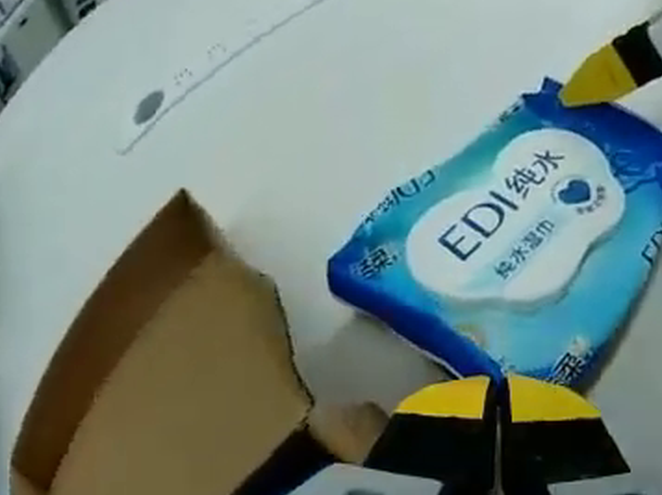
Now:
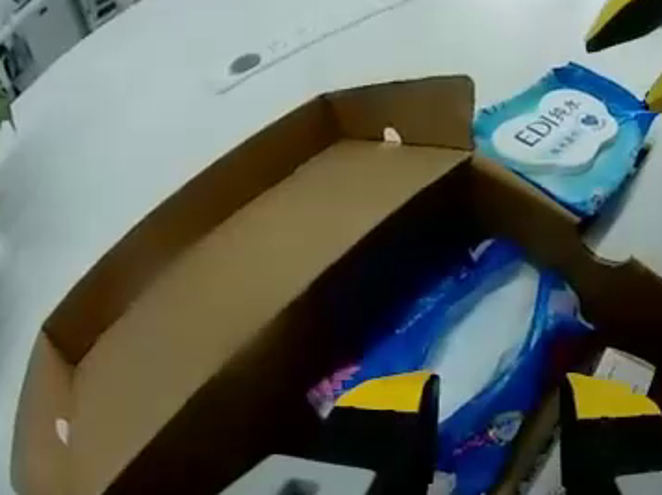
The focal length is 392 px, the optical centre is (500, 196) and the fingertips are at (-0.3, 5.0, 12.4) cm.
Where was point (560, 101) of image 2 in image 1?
[529, 154]
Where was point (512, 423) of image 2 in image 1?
out of view
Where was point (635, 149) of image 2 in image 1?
[654, 240]
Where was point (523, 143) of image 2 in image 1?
[452, 254]
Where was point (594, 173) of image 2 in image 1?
[574, 302]
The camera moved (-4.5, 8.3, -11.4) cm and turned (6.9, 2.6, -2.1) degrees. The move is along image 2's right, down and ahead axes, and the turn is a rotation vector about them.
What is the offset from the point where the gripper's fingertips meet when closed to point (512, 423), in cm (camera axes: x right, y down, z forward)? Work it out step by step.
Same point in image 1: out of view, so can't triangulate
Estimated depth ≈ 14.9 cm
Right of the camera ≈ 0.5 cm
Down from the camera ≈ 9.8 cm
From the fingertips = (right, down, depth) - fingertips = (0.5, 9.8, 14.9) - (-0.3, 5.0, 12.4) = (0.8, 4.8, 2.5) cm
Between the fingers? no
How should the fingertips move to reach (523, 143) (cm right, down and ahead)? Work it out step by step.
Same point in image 1: (452, 254)
Lens distortion: small
Corrected for the turn = (452, 254) rotated by (-6.9, -2.6, 2.1) degrees = (429, 302)
Shift in y = 302 - 143 = 159 px
Pixels from centre = 302 - 196 = 106 px
Depth = (focal length * move down - pixels from centre * move ahead) / shift = (392 * 8.3 - 106 * (-11.4)) / 159 = (3253.6 - (-1208.4)) / 159 = 4462 / 159 = 28.1 cm
Right of the camera = (x - centre x) * depth / focal length = (523 - 500) * 28.1 / 392 = 1.6 cm
Down from the camera = (y - centre y) * depth / focal length = (143 - 196) * 28.1 / 392 = -3.8 cm
From the fingertips = (right, down, depth) - fingertips = (1.6, -3.8, 28.1) - (-0.3, 5.0, 12.4) = (1.9, -8.8, 15.7) cm
Between the fingers? no
